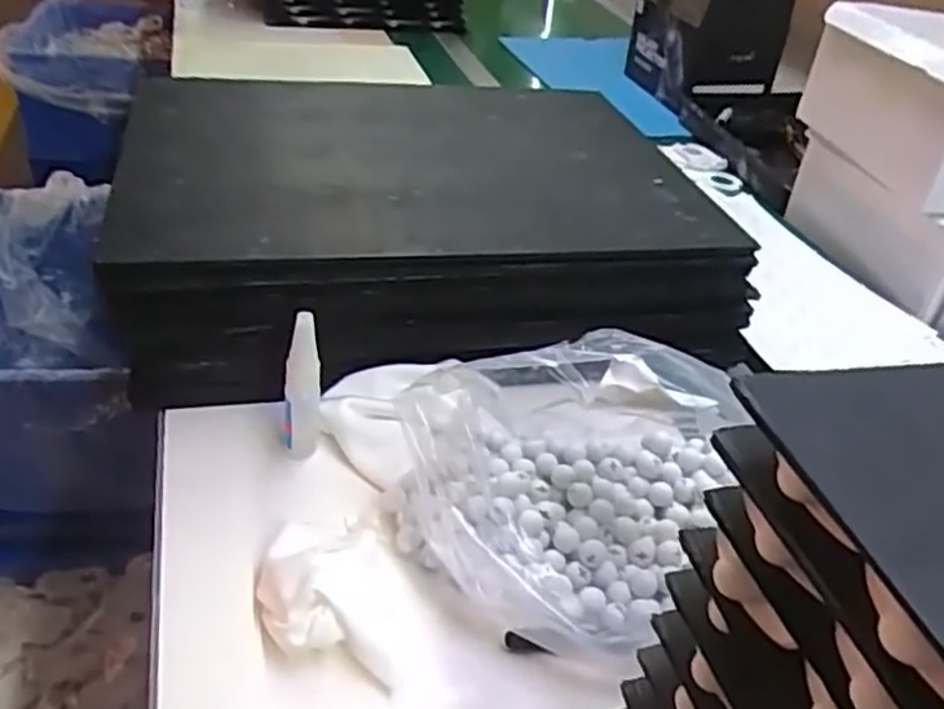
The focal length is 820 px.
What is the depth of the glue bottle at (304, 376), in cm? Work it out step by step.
Endpoints: (302, 310), (301, 459)
Real size: about 10.0 cm
Size in pixels = sqrt((302 - 301)^2 + (459 - 310)^2) = 149 px
Depth = focal length * real size / size in pixels = 820 * 10.0 / 149 = 55.0 cm
